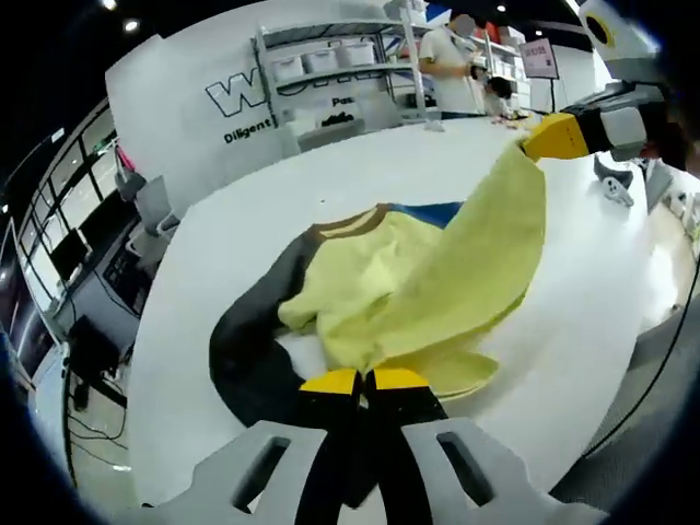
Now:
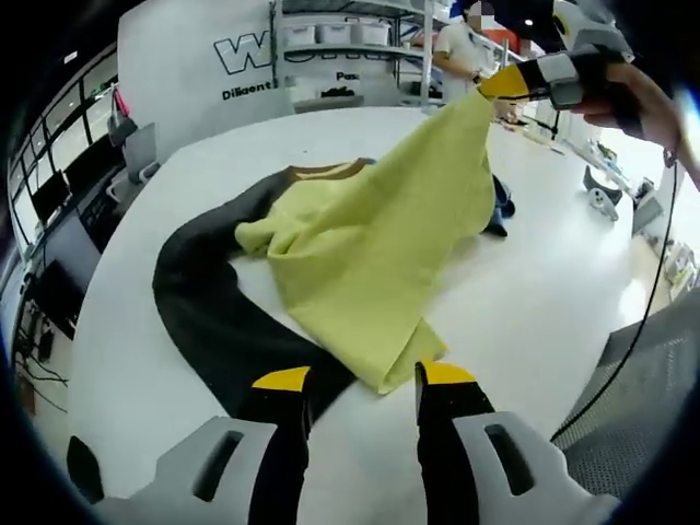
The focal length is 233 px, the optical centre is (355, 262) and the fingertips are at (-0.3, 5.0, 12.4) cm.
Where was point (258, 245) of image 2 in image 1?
[303, 323]
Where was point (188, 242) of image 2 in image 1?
[236, 330]
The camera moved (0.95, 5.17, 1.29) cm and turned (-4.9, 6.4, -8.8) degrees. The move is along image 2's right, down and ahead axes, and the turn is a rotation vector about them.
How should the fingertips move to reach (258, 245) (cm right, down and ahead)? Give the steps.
Match in image 1: (303, 323)
Lens distortion: too large to triangulate
Depth by eye: about 22.3 cm
Right of the camera: about -9.9 cm
Down from the camera: about -1.8 cm
From the fingertips = (right, down, depth) - fingertips = (-9.9, -1.8, 22.3) - (-0.3, 5.0, 12.4) = (-9.6, -6.8, 9.9) cm
If I closed now, would that point be between the fingertips? no
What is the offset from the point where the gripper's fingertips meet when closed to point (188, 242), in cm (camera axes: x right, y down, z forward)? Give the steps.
Match in image 1: (236, 330)
Lens distortion: too large to triangulate
Depth by eye: about 18.6 cm
Right of the camera: about -16.5 cm
Down from the camera: about -2.0 cm
From the fingertips = (right, down, depth) - fingertips = (-16.5, -2.0, 18.6) - (-0.3, 5.0, 12.4) = (-16.2, -7.0, 6.2) cm
If I closed now, would that point be between the fingertips? no
